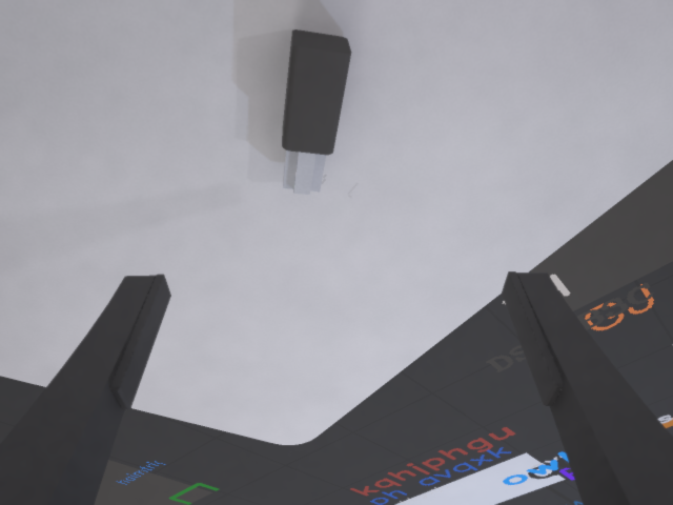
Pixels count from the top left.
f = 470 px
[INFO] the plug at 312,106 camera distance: 0.12 m
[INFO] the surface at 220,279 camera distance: 0.18 m
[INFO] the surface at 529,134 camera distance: 0.15 m
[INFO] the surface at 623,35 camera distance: 0.13 m
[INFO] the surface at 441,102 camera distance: 0.14 m
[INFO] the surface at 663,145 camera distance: 0.16 m
